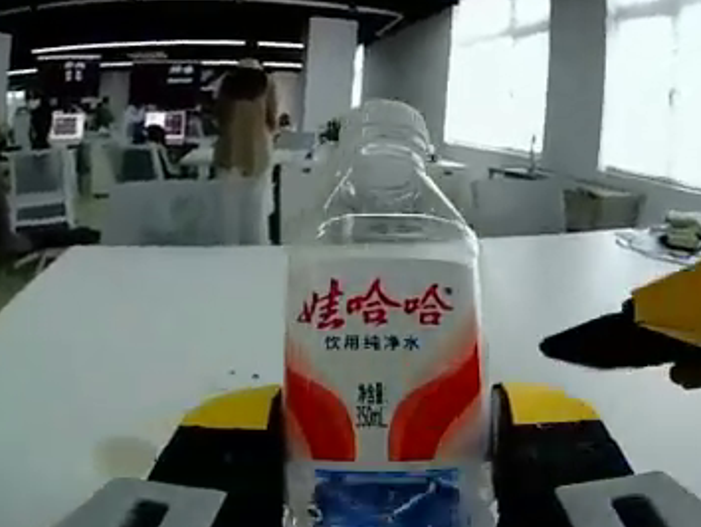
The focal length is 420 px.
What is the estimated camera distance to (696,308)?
77mm

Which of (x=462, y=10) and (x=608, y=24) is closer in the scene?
(x=608, y=24)

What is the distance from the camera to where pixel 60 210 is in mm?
2348

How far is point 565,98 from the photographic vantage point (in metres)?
2.692

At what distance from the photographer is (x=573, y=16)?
95.63 inches

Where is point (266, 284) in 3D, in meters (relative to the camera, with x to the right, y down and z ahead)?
(-0.175, 0.046, 0.864)

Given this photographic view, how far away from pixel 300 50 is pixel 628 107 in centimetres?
463.2

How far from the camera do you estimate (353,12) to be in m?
5.149

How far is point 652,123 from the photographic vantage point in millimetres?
2015

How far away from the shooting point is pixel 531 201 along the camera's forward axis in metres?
1.547

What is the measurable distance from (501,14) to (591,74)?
4.691 feet

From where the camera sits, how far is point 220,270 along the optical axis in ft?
3.006

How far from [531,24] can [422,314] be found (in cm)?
386.2

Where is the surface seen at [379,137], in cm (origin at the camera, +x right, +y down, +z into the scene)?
(0.9, -4.0, 12.8)

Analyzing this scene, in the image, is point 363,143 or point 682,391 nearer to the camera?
point 363,143

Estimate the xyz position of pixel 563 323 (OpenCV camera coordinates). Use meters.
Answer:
(0.395, 0.125, 0.711)

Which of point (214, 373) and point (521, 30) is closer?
point (214, 373)

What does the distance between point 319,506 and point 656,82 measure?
9.459 ft

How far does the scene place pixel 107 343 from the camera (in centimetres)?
57.7

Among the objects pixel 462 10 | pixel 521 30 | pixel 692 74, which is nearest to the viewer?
pixel 692 74

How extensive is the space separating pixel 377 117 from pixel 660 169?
107.04 inches

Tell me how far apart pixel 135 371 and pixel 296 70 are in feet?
18.894

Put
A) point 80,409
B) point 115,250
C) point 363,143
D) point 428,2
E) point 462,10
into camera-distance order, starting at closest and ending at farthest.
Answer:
point 363,143, point 80,409, point 115,250, point 462,10, point 428,2
